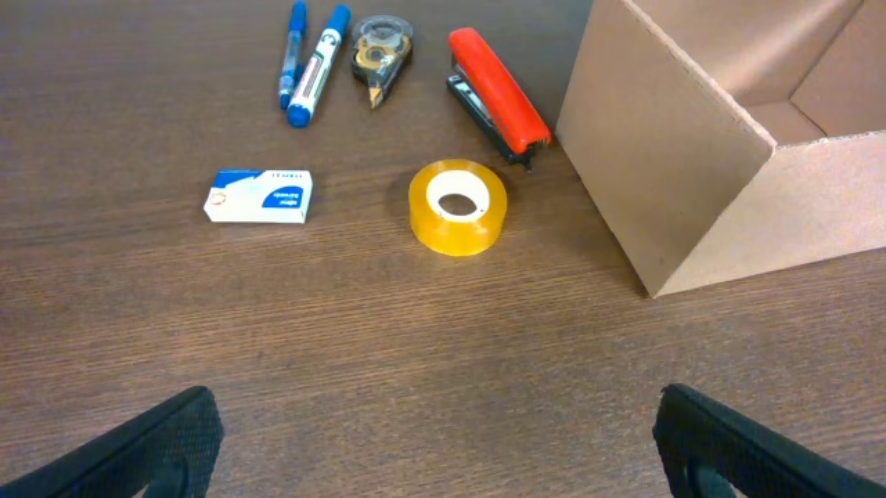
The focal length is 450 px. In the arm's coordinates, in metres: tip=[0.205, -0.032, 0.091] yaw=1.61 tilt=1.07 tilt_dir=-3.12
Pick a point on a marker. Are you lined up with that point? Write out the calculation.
Marker: pixel (302, 104)
Spot straight below the gripper: (432, 482)
Offset right in the picture: about -0.090 m
Offset up in the picture: about 0.216 m
Picture right, in the arm's axes = (cos(yaw), sin(yaw)) = (cos(1.61), sin(1.61)) = (-0.039, 0.999)
Picture up, in the arm's axes = (-sin(yaw), cos(yaw)) = (-0.999, -0.039)
Move = offset right * picture right + offset up * picture up = -0.090 * (-0.039, 0.999) + 0.216 * (-0.999, -0.039) = (-0.212, -0.098) m
Goal = tip + move = (0.205, -0.032) + (-0.212, -0.098) = (-0.007, -0.130) m
Distance to move = sqrt((-0.212)^2 + (-0.098)^2) = 0.234 m
Lined up (within 0.02 m)? 0.234 >= 0.02, so no
